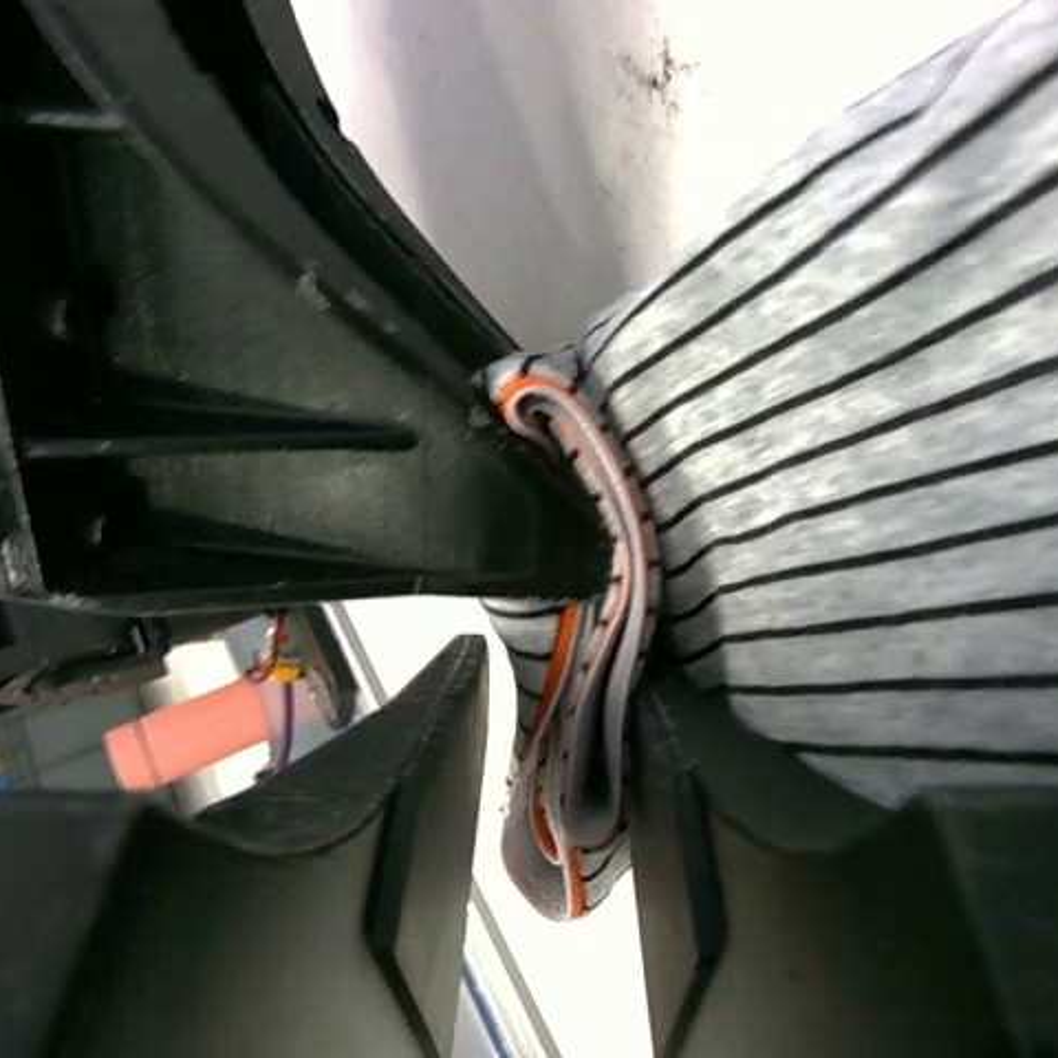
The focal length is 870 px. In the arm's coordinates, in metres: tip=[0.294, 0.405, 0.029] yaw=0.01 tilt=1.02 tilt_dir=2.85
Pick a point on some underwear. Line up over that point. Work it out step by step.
Underwear: at (955, 395)
Going straight down, the gripper lands at: (538, 635)
Error right in the picture: about 0.052 m
Error up in the picture: about 0.062 m
Picture right, in the arm's axes = (cos(yaw), sin(yaw)) = (cos(0.01), sin(0.01)) = (1.000, 0.010)
Picture up, in the arm's axes = (-sin(yaw), cos(yaw)) = (-0.010, 1.000)
Move = error right * picture right + error up * picture up = 0.052 * (1.000, 0.010) + 0.062 * (-0.010, 1.000) = (0.051, 0.063) m
Goal = tip + move = (0.294, 0.405) + (0.051, 0.063) = (0.345, 0.468) m
Distance to move = sqrt(0.051^2 + 0.063^2) = 0.081 m
Lined up already (within 0.02 m)? 0.081 >= 0.02, so no
